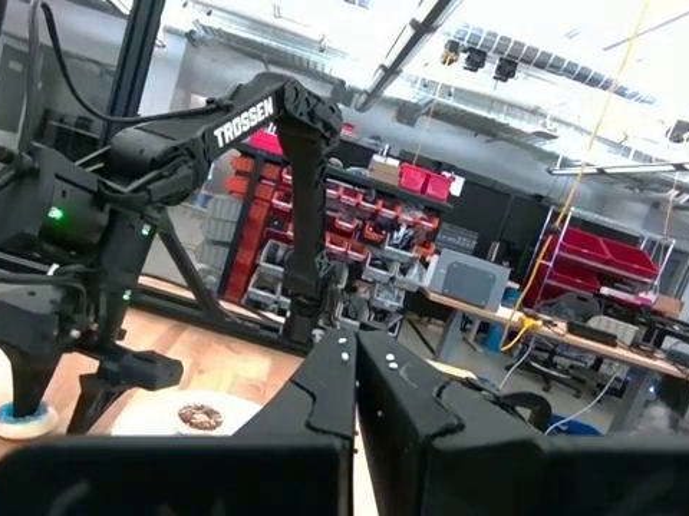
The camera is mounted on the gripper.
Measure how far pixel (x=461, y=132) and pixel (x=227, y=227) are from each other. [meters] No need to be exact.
3.15 m
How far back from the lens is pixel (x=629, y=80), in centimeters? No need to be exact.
400 cm
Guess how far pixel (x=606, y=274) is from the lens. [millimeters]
3743 mm
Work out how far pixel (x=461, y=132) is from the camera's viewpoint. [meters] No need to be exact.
4.88 m
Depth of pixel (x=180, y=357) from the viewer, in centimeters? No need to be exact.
61 cm
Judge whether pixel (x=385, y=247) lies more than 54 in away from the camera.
Yep
